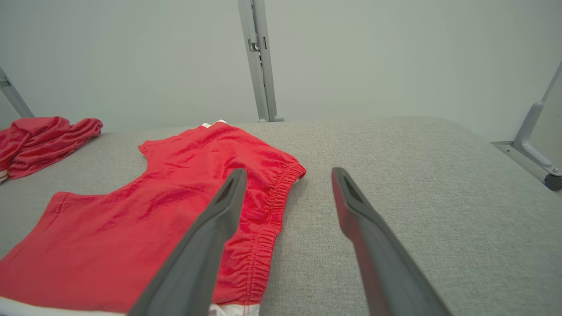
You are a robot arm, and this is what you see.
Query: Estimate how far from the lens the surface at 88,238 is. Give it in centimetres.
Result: around 22.4 centimetres
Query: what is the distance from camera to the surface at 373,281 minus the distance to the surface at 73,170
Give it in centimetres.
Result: around -29.0 centimetres
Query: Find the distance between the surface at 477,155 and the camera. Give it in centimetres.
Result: around 29.7 centimetres
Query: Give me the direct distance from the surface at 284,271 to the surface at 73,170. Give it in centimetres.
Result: around 39.7 centimetres
